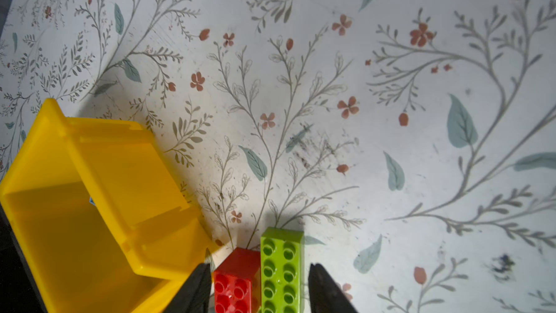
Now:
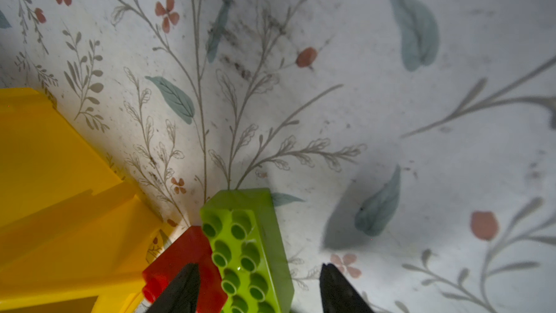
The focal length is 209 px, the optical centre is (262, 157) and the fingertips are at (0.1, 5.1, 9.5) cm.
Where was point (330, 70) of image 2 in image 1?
[354, 178]
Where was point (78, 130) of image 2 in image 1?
[164, 159]
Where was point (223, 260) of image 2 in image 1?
[270, 273]
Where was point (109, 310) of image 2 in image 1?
[155, 302]
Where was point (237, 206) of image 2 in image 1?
[288, 239]
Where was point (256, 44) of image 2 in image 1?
[316, 153]
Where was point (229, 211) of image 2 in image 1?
[282, 241]
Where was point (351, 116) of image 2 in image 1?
[361, 203]
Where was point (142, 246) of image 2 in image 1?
[201, 254]
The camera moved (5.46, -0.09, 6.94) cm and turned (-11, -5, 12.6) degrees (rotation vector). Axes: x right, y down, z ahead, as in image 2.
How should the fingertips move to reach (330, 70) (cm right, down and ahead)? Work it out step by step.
Same point in image 1: (354, 178)
Lens distortion: small, but non-square pixels can throw off triangulation
Depth ≈ 7.8 cm
Right of the camera ≈ 2.6 cm
Down from the camera ≈ -3.0 cm
Offset = (right, down, depth) - fingertips = (2.6, -3.0, 7.8) - (0.1, 5.1, 9.5) = (2.5, -8.1, -1.7) cm
If I closed now, would that point be between the fingertips? no
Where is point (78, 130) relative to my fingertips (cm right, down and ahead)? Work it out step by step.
Same point in image 1: (164, 159)
Lens distortion: small
With the camera's turn undone = (164, 159) rotated by (11, 5, -12.6) degrees = (183, 138)
Disparity in x = 183 - 78 = 105 px
Pixels from centre = 183 - 262 = -79 px
Depth = (focal length · move right - pixels from centre · move ahead) / disparity = (209 · 5.46 - (-79) · 6.94) / 105 = (1141.14 - (-548.26)) / 105 = 1689.4 / 105 = 16.1 cm
Right of the camera ≈ -14.2 cm
Down from the camera ≈ -1.9 cm
Offset = (right, down, depth) - fingertips = (-14.2, -1.9, 16.1) - (0.1, 5.1, 9.5) = (-14.3, -7.0, 6.6) cm
If I closed now, would that point be between the fingertips? no
